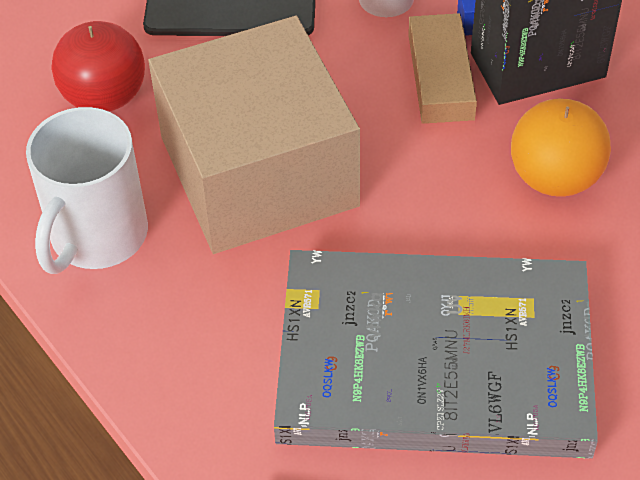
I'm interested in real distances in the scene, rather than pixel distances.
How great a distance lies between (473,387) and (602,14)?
332 mm

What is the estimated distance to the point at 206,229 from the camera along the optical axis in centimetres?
104.6

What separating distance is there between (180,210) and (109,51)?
0.454 ft

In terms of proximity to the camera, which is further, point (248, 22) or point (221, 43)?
point (248, 22)

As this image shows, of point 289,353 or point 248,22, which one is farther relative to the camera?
point 248,22

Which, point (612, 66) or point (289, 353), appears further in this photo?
point (612, 66)

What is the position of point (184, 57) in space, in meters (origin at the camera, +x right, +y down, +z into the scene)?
(-0.102, -0.138, 1.055)

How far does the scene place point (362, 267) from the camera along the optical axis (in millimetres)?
1016

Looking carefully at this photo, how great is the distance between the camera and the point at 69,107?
3.775 ft

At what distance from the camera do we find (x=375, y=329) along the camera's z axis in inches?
38.72

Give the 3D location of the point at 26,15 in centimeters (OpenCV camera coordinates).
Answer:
(-25.5, -19.5, 121.7)

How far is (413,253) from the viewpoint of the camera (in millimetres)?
1053

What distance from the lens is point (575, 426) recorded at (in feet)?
3.063

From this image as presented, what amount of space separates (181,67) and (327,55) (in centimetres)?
17.4

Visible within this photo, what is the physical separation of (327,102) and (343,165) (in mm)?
48

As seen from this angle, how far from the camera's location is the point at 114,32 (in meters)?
1.110

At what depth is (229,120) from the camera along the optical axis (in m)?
1.015

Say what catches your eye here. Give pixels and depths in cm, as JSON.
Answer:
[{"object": "book", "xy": [437, 354], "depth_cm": 97.0}, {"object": "box", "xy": [442, 68], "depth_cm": 113.5}]
